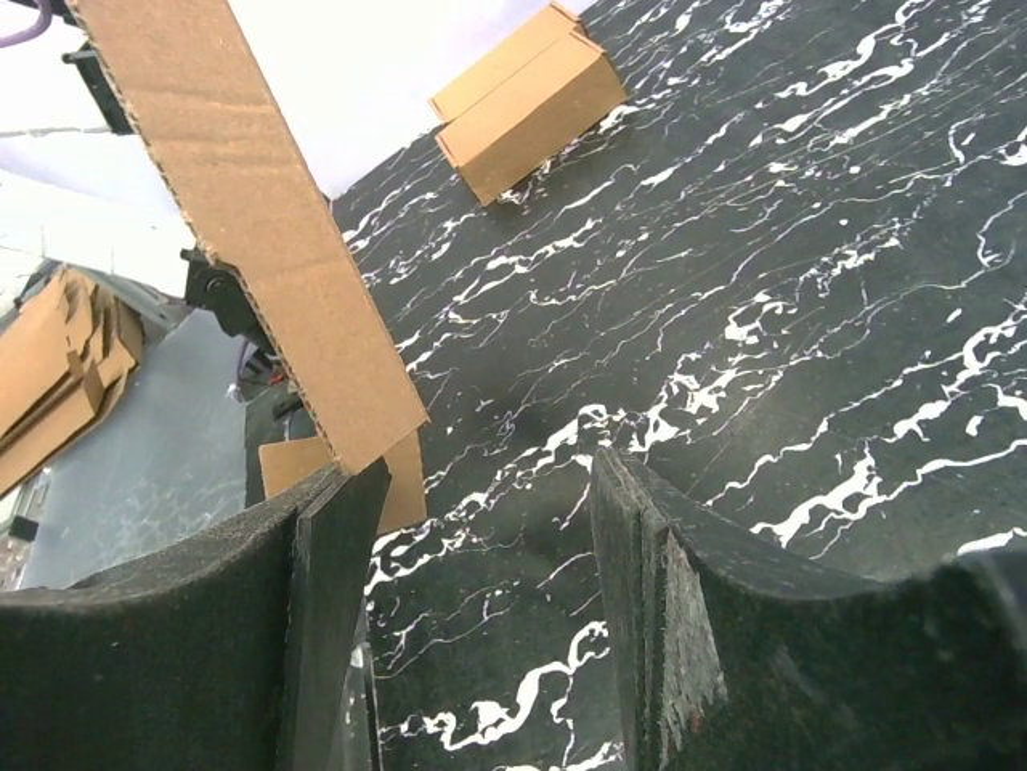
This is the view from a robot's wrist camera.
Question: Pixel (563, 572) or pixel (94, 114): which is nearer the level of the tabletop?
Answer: The one that's lower is pixel (563, 572).

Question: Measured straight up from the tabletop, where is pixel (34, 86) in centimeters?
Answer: Measured up from the tabletop, pixel (34, 86) is at 31.3 cm.

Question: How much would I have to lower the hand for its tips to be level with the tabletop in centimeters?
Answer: The tool tip's height over the tabletop is 22.7 cm.

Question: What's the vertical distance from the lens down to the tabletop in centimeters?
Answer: The lens's height over the tabletop is 33.5 cm.

